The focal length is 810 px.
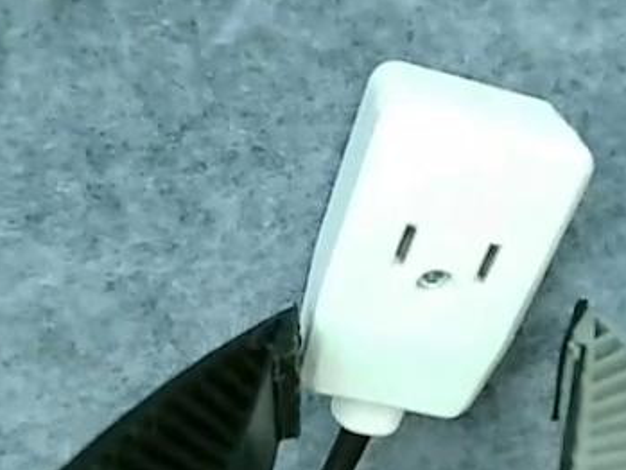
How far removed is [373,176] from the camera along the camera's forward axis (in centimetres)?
10.6

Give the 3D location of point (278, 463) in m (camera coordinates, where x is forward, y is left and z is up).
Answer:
(0.155, 0.006, -0.043)

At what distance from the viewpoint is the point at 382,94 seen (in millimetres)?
106

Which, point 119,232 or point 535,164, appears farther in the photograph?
point 119,232

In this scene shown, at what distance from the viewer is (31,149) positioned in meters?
0.13

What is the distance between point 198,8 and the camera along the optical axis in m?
0.12

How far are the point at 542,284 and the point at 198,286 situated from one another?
5.8 cm

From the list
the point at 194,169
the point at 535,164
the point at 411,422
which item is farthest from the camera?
the point at 411,422

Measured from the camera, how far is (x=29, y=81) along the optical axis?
0.12m

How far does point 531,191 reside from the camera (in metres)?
0.11

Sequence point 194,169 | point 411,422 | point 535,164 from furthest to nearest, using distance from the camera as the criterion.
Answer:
point 411,422 > point 194,169 > point 535,164

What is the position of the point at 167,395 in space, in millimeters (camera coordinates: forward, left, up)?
(105, 19, -20)

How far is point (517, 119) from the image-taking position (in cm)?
10.6

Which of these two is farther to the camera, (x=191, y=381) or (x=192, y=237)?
(x=192, y=237)

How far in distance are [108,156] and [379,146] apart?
47mm

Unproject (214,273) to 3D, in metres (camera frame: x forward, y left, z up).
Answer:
(0.137, 0.017, -0.006)

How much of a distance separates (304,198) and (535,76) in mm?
40

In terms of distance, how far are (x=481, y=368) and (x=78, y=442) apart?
79 mm

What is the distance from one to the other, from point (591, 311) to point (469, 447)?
0.04m

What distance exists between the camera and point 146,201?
0.13 meters

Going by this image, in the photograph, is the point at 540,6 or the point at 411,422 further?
the point at 411,422

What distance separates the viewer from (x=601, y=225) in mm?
129
